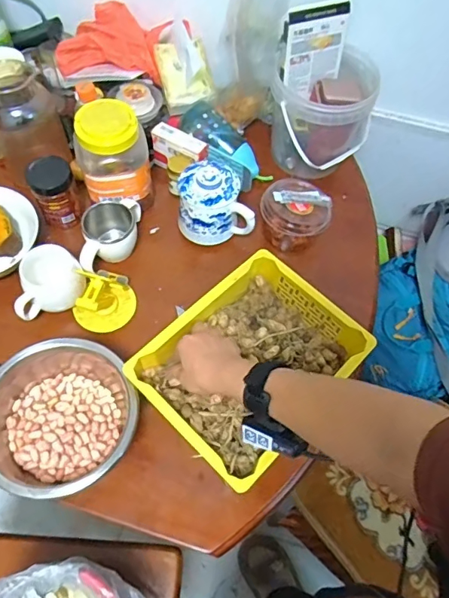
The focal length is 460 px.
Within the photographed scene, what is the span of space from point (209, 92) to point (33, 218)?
38.5 centimetres

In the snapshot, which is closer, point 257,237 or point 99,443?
point 99,443

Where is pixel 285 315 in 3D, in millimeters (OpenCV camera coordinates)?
(92, 24, 689)

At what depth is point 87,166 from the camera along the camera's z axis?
0.79 metres

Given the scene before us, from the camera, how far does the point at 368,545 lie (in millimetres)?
810

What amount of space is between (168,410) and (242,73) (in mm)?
620

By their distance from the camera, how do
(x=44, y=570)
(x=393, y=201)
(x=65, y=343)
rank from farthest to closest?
(x=393, y=201) > (x=44, y=570) > (x=65, y=343)

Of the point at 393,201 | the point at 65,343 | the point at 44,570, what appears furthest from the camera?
the point at 393,201

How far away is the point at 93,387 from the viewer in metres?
0.66

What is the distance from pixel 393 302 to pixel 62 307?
0.65m

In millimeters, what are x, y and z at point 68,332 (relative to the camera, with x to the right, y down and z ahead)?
(-243, 52, 715)

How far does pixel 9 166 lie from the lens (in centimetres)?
79.7

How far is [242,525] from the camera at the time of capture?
597 millimetres

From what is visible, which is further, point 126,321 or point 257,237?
point 257,237

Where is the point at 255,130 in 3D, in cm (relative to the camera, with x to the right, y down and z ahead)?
(6.4, -35.4, 96.7)

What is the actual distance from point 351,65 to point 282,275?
421 mm

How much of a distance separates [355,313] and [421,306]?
0.817 ft

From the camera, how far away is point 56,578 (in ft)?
2.29

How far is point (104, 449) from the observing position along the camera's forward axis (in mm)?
618

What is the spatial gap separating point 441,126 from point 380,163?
148mm

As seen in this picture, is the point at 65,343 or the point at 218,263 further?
the point at 218,263

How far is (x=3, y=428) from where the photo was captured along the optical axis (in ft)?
2.02

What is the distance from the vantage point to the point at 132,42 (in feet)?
2.72
